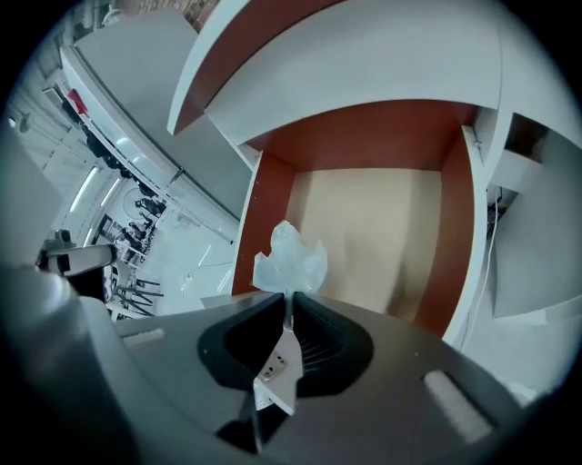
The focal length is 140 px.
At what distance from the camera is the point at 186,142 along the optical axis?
0.391 m

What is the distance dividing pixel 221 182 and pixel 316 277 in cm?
58.9

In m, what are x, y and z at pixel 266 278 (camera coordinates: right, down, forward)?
(-0.020, 0.045, 0.119)

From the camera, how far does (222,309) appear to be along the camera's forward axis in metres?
0.072

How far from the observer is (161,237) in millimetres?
2105

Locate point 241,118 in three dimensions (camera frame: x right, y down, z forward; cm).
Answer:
(-5.6, -13.0, 13.1)

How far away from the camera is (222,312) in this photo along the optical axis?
6.7 cm

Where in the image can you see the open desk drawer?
[383, 227]

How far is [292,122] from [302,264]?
15.2 centimetres

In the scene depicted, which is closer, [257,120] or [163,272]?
[257,120]

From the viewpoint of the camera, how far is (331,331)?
0.210 ft

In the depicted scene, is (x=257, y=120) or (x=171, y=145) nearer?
(x=257, y=120)

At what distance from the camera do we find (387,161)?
159 mm

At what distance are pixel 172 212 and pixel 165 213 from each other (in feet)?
1.262

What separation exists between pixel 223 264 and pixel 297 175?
50.05 inches

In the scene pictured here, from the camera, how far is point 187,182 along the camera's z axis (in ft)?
1.423

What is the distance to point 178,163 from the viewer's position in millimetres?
388

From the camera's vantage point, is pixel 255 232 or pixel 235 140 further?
pixel 255 232
